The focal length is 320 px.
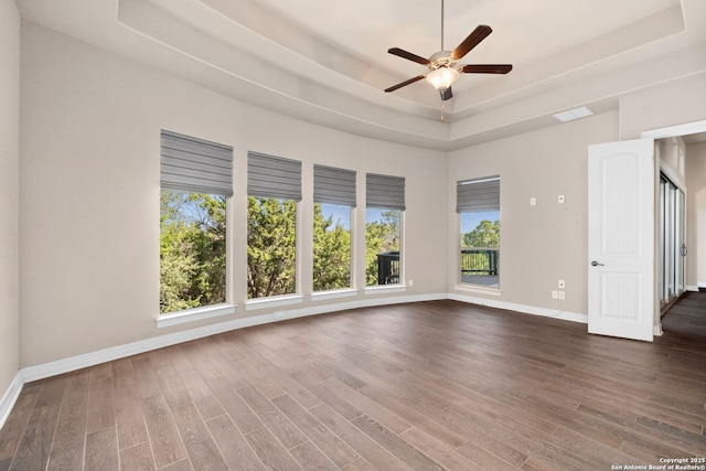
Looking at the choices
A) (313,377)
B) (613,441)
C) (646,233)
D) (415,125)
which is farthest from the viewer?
(415,125)

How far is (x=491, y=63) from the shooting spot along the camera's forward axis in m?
4.26

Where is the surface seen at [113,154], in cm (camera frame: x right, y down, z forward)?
(-235, -79, 313)

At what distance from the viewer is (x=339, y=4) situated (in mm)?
3209

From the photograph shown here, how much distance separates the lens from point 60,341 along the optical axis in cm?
283

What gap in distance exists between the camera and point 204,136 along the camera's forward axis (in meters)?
3.82

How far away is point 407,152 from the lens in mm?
5996

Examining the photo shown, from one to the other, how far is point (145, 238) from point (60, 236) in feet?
2.19

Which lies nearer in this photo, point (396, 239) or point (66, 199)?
point (66, 199)

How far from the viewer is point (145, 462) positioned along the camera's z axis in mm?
1726

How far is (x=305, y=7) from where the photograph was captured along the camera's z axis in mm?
3223

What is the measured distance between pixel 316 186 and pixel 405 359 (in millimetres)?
2885

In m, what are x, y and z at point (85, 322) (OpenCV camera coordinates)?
(-2.49, 0.81, 2.97)

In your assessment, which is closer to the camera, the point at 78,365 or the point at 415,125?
the point at 78,365

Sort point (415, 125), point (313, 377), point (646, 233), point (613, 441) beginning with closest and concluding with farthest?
point (613, 441) → point (313, 377) → point (646, 233) → point (415, 125)

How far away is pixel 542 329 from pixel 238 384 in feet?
12.5

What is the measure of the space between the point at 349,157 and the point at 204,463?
14.6 feet

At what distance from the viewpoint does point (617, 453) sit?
1.79 meters

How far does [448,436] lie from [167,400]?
2.00 m

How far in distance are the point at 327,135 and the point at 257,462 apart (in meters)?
4.35

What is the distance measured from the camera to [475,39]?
8.13 ft

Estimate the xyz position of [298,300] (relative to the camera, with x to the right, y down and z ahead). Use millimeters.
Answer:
(-811, 966, 4734)

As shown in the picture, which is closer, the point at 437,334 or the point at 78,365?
the point at 78,365
